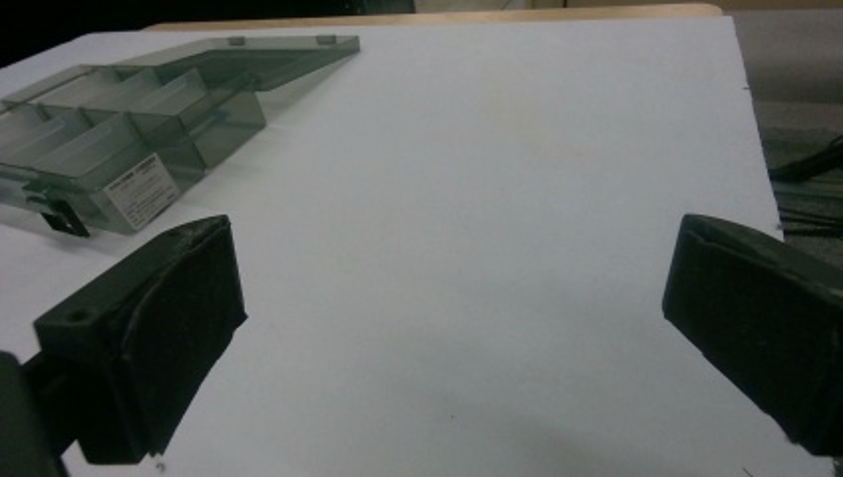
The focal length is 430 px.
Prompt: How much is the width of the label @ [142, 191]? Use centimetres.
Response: That'd be about 3.2 centimetres.

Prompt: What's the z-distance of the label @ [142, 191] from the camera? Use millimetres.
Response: Close to 239 millimetres.

